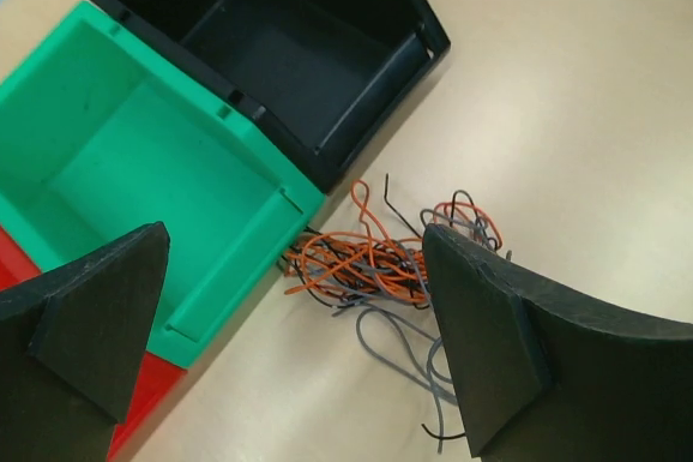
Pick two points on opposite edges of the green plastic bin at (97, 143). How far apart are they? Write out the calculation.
Physical size ≈ 18.1 cm
Edges: (6, 80), (255, 284)
Size in pixels = √((255 − 6)² + (284 − 80)²) = 322 px
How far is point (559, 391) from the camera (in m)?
0.07
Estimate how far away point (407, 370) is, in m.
0.26
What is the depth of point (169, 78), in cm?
24.7
